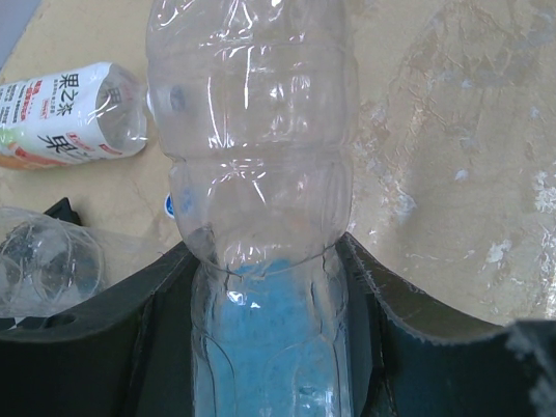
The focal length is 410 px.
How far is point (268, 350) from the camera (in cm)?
9.2
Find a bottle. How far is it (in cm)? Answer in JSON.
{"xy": [74, 116], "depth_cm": 34.9}
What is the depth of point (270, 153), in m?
0.086
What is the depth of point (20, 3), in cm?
56.6
